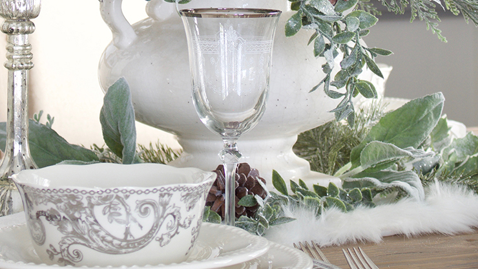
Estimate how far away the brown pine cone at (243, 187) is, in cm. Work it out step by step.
Endpoints: (208, 193), (267, 193)
Physical span: about 5.3 cm
Apparent span = 267 - 208 = 59 px
Focal length: about 2120 px
Distance = focal length * physical span / apparent span = 2120 * 5.3 / 59 = 190.4 cm
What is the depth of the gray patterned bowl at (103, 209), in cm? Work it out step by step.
Endpoints: (13, 180), (214, 180)
Physical span: about 15.6 cm
Apparent span = 214 - 13 = 201 px
Distance = focal length * physical span / apparent span = 2120 * 15.6 / 201 = 164.5 cm
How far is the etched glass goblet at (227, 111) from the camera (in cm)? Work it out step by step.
Endpoints: (231, 7), (231, 226)
Physical span: about 18.7 cm
Apparent span = 226 - 7 = 219 px
Distance = focal length * physical span / apparent span = 2120 * 18.7 / 219 = 181.0 cm
